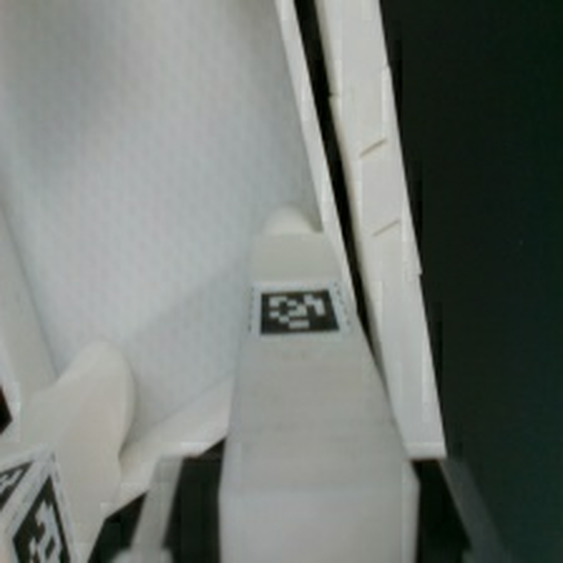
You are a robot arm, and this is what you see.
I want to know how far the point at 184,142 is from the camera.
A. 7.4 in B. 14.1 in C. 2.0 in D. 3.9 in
A
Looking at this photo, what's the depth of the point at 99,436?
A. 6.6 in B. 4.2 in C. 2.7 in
A
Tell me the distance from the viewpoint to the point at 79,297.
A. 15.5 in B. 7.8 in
B
